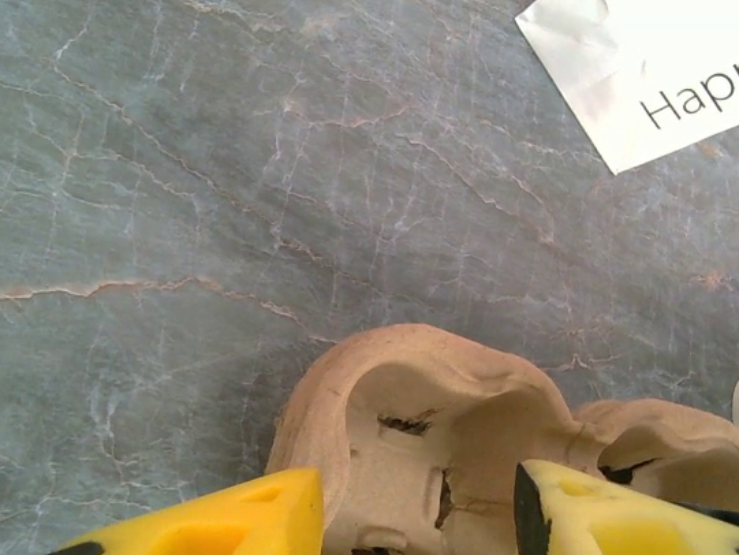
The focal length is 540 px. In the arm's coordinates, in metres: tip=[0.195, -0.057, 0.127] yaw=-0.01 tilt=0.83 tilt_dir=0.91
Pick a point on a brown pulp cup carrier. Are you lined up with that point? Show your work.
Brown pulp cup carrier: at (414, 420)
Spot straight below the gripper: (237, 438)
Offset right in the picture ≈ 0.057 m
Offset up in the picture ≈ 0.006 m
Picture right, in the arm's axes = (cos(yaw), sin(yaw)) = (cos(-0.01), sin(-0.01)) = (1.000, -0.010)
Picture up, in the arm's axes = (-sin(yaw), cos(yaw)) = (0.010, 1.000)
Move = offset right * picture right + offset up * picture up = 0.057 * (1.000, -0.010) + 0.006 * (0.010, 1.000) = (0.057, 0.005) m
Goal = tip + move = (0.195, -0.057) + (0.057, 0.005) = (0.252, -0.052) m
Distance to move = sqrt(0.057^2 + 0.005^2) = 0.057 m
Lined up (within 0.02 m)? 0.057 >= 0.02, so no
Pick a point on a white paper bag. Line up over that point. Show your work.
White paper bag: at (664, 55)
Spot straight below the gripper: (237, 438)
Offset right in the picture ≈ 0.184 m
Offset up in the picture ≈ 0.178 m
Picture right, in the arm's axes = (cos(yaw), sin(yaw)) = (cos(-0.01), sin(-0.01)) = (1.000, -0.010)
Picture up, in the arm's axes = (-sin(yaw), cos(yaw)) = (0.010, 1.000)
Move = offset right * picture right + offset up * picture up = 0.184 * (1.000, -0.010) + 0.178 * (0.010, 1.000) = (0.186, 0.176) m
Goal = tip + move = (0.195, -0.057) + (0.186, 0.176) = (0.381, 0.119) m
Distance to move = sqrt(0.186^2 + 0.176^2) = 0.256 m
Already lined up (within 0.02 m)? 0.256 >= 0.02, so no
